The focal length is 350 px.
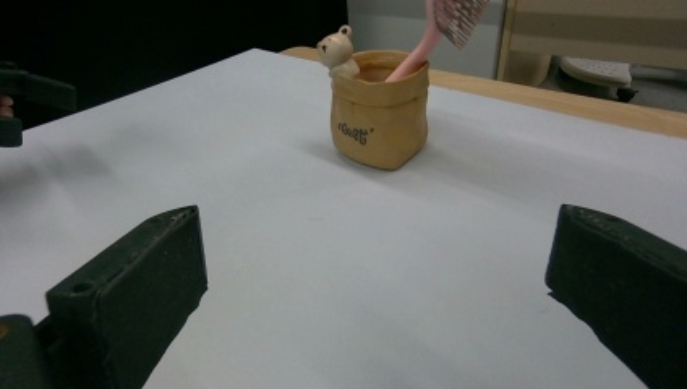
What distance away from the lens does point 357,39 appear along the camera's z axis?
5.629 ft

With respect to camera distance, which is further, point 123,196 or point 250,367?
point 123,196

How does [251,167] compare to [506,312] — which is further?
[251,167]

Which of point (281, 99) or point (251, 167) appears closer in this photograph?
point (251, 167)

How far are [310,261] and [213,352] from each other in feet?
0.247

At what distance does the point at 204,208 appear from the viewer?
11.23 inches

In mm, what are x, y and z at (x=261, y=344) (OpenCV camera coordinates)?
(-43, 79, 185)

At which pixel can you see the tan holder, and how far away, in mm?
[378, 111], 261 mm

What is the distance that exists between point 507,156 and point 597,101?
0.190 m

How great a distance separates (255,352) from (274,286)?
4.2cm

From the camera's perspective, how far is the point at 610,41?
44.16 inches

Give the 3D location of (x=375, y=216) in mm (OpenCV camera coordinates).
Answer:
(23, 16, 253)

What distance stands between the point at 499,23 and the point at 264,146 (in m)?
1.235

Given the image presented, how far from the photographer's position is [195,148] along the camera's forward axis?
369mm

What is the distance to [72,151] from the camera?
396 mm

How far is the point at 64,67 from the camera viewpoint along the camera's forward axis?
94.8 cm

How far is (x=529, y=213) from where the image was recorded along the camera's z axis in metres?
0.237

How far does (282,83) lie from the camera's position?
0.488m
